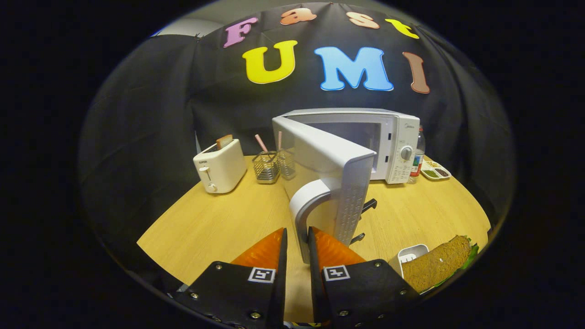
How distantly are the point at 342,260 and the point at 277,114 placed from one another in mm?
758

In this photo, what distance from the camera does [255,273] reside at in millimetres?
63

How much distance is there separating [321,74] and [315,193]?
0.704 metres

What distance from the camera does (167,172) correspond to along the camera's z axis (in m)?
0.640

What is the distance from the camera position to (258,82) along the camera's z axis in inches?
25.16

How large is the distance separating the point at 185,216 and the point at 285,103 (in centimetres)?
71.0

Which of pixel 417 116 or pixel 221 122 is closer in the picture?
pixel 417 116

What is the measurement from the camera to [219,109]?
74.9cm

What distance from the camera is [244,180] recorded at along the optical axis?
570 millimetres

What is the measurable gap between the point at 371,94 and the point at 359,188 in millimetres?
678

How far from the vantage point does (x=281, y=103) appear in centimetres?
68.0

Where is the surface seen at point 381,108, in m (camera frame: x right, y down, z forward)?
(0.403, -0.341, 0.574)

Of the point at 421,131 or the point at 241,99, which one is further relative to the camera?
the point at 241,99

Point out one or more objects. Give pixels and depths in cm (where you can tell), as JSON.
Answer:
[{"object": "toaster", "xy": [219, 167], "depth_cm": 44.9}, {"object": "white tray", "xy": [412, 252]}, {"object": "door handle", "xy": [307, 205], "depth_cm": 12.1}, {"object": "sandwich", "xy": [439, 267]}, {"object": "microwave", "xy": [393, 141], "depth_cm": 35.1}]

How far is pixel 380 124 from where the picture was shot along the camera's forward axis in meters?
0.353

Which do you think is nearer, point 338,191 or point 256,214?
point 338,191

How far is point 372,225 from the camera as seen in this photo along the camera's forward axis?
28.7cm

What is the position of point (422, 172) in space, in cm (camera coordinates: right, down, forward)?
(48.6, 1.2, 42.8)
